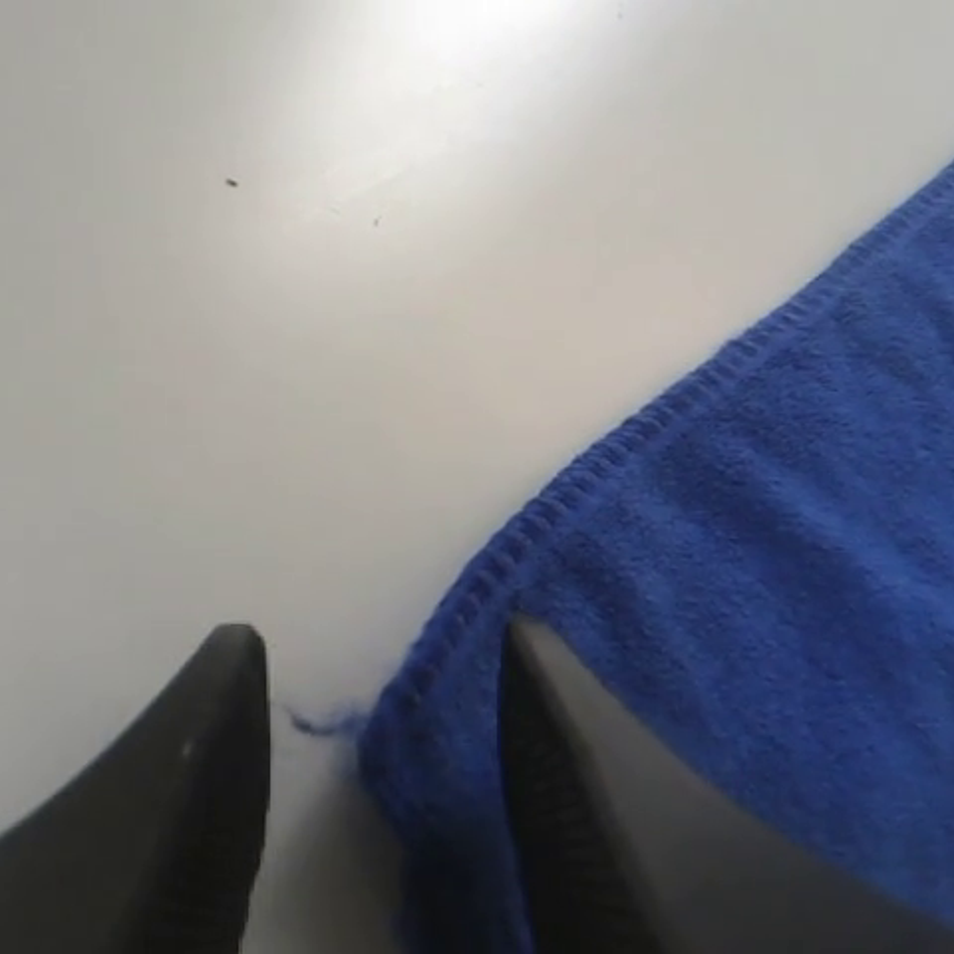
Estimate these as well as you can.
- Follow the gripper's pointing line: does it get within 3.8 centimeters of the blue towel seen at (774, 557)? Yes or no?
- no
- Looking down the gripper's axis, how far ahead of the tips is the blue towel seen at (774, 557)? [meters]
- 0.042 meters
